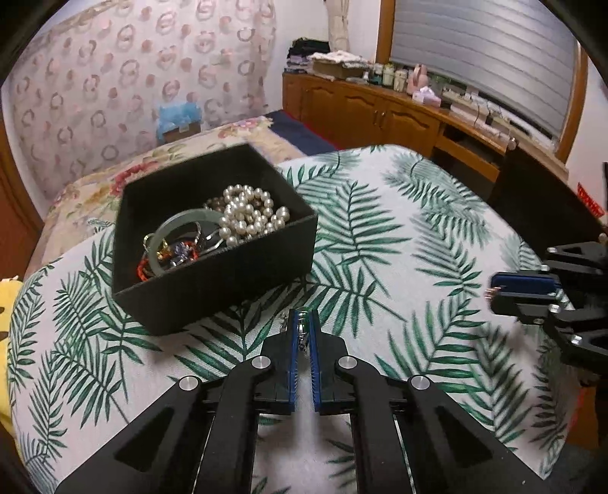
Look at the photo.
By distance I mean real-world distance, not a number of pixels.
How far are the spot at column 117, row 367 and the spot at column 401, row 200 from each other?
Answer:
31.8 centimeters
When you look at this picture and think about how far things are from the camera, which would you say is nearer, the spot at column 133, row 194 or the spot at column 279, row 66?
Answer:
the spot at column 133, row 194
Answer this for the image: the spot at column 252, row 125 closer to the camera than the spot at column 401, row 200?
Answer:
no
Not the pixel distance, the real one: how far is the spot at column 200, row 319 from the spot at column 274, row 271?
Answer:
6.4 centimeters
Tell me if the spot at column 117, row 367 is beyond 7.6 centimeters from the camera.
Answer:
yes
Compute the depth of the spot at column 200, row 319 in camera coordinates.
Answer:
14.8 centimeters
